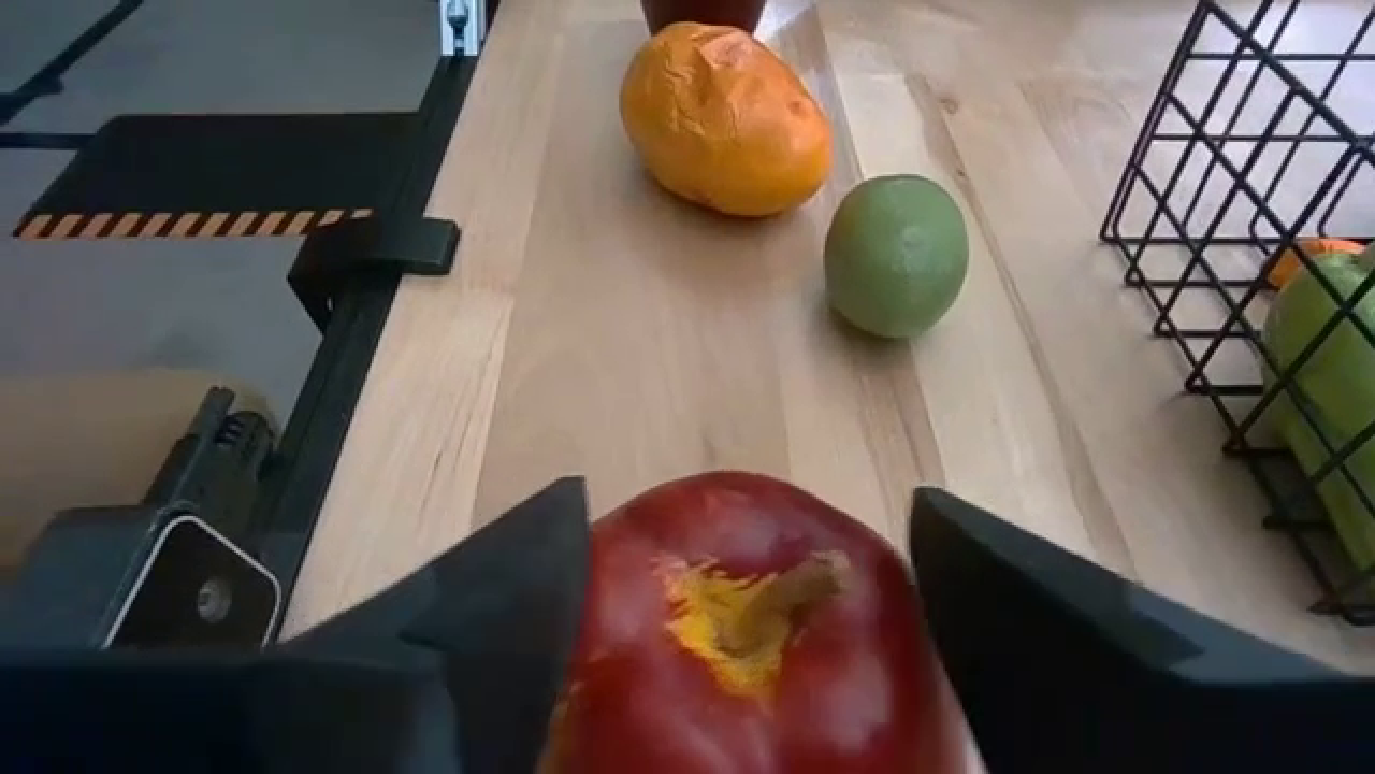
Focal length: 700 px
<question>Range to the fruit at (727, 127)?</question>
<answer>It's 246 millimetres away.</answer>
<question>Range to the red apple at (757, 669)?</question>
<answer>It's 92 millimetres away.</answer>
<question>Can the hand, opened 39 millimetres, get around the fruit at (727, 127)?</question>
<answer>no</answer>
